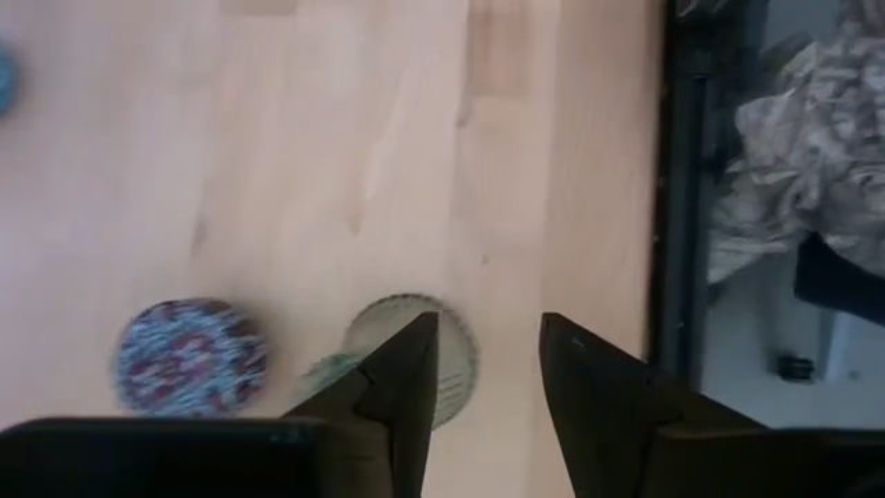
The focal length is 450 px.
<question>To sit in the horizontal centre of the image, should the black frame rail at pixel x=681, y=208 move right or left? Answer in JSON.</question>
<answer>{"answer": "left"}</answer>
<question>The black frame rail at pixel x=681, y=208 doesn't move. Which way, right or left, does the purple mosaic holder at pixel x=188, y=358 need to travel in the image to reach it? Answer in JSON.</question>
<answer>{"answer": "right"}</answer>
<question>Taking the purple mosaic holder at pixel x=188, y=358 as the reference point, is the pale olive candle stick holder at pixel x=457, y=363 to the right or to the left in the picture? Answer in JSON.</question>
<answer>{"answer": "right"}</answer>
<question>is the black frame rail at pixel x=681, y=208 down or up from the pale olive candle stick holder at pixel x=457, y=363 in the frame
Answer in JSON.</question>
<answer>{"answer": "up"}</answer>
